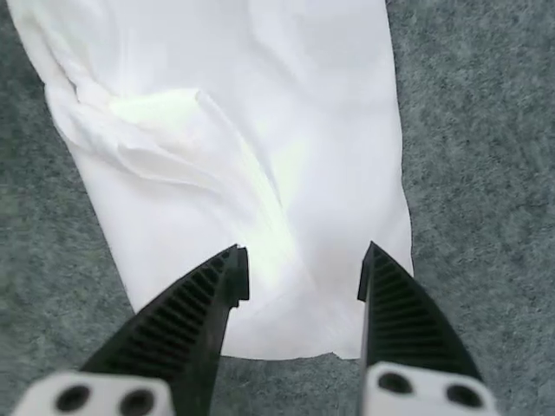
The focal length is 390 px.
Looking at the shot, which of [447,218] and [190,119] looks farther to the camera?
[447,218]

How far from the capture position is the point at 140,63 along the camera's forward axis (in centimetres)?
15.7

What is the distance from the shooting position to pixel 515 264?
219 millimetres

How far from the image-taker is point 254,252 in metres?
0.193

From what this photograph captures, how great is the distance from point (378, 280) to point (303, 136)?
8.5 cm

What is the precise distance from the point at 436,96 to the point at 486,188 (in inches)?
2.24

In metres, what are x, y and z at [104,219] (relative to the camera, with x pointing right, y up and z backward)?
(-0.076, -0.008, -0.179)

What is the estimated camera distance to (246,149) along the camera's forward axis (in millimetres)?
175

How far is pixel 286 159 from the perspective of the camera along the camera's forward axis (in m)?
0.180

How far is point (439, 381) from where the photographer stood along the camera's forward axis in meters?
0.075

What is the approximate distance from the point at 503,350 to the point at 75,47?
28.2cm

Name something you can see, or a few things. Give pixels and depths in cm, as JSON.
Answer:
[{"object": "long white folded cloth shirt", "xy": [260, 130], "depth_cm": 17.3}]

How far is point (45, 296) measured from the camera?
0.193 meters

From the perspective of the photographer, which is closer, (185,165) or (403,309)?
(403,309)

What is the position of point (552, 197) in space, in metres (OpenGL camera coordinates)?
(0.146, 0.003, -0.205)

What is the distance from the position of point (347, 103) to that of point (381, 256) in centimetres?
7.8

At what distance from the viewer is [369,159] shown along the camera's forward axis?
185mm
